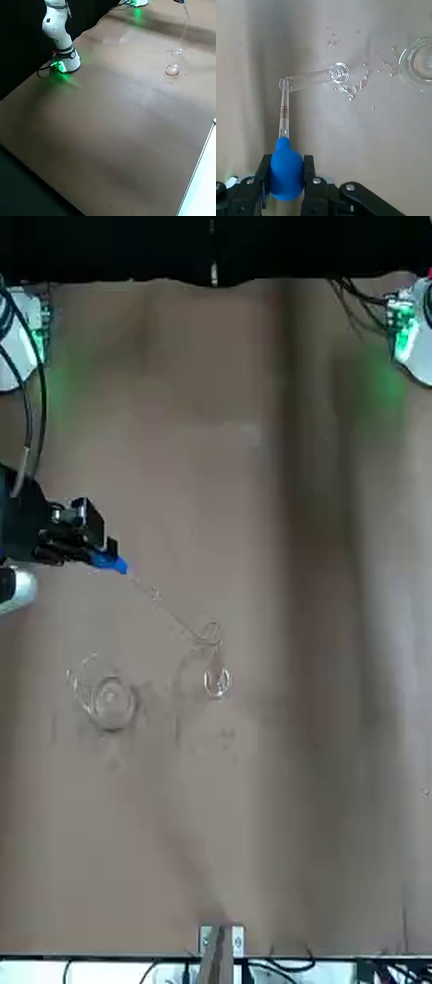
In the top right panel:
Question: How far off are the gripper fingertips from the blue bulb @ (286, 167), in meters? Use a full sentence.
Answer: Right now, the blue bulb @ (286, 167) is 0.027 meters from the gripper tips.

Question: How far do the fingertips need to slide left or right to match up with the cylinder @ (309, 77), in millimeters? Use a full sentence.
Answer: Lining my fingers up with the cylinder @ (309, 77) takes a sideways move of 29 millimeters to the right.

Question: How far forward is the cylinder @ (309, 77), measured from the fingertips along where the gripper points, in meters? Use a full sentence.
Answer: The gripper's remaining advance to be level with the cylinder @ (309, 77) is 0.265 meters.

